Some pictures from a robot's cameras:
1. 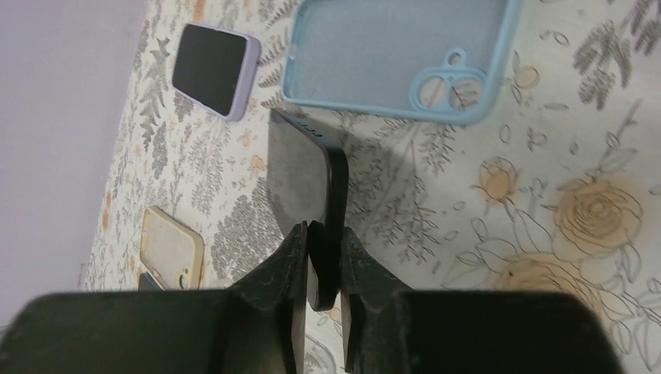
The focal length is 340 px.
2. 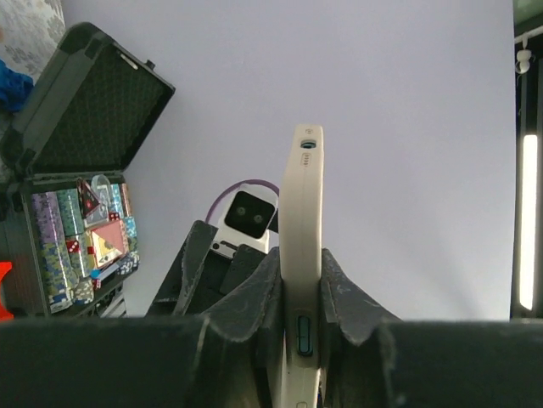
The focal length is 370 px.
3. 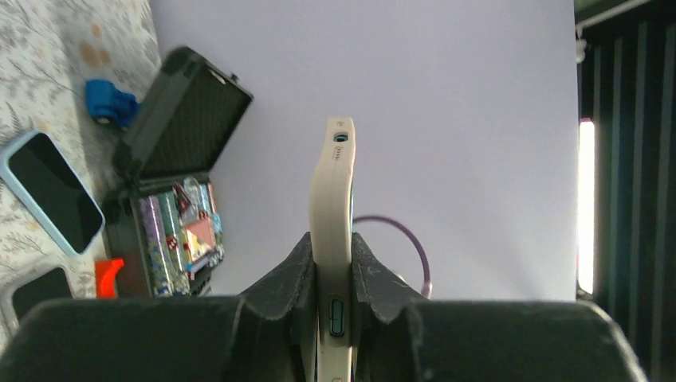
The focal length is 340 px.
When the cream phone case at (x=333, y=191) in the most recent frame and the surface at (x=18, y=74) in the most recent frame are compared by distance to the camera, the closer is the cream phone case at (x=333, y=191) in the most recent frame.
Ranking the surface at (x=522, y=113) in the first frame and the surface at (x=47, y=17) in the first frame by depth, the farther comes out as the surface at (x=47, y=17) in the first frame.
